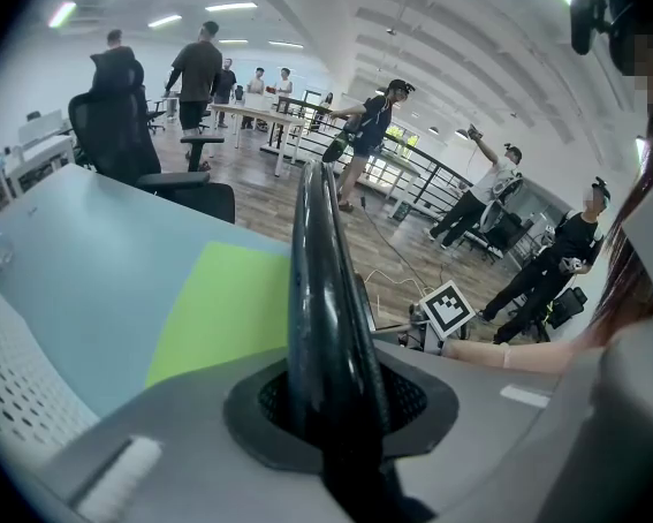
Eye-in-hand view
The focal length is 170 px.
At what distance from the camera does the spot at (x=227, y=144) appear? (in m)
2.677 meters
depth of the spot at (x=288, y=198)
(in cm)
193.2 centimeters
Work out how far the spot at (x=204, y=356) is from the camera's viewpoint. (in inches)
6.0 inches
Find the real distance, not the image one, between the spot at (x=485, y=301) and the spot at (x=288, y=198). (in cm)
292.4 centimeters
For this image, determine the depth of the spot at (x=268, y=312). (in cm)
20.6 centimeters
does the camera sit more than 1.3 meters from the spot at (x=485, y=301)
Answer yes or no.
Yes
